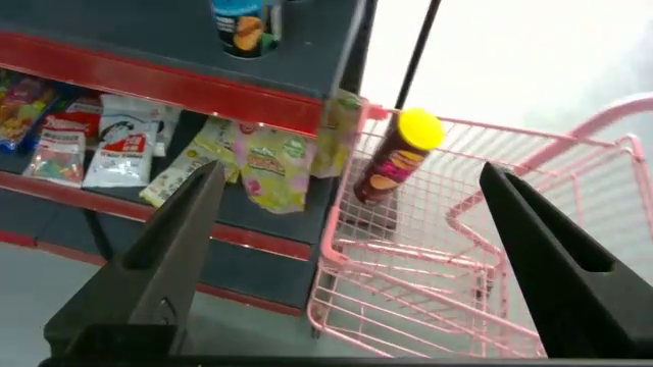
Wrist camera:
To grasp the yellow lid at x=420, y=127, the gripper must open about 68 millimeters.
